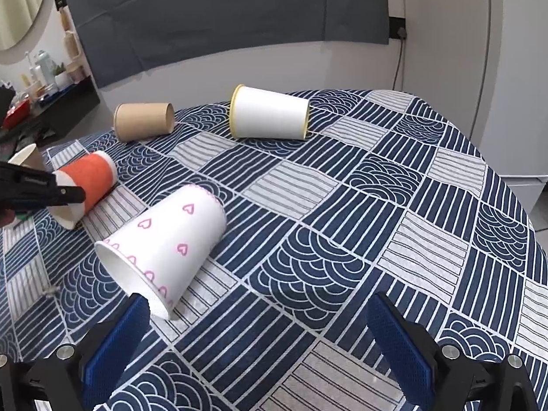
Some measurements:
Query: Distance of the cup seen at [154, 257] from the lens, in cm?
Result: 15.9 centimeters
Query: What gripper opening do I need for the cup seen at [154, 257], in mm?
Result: 59 millimeters
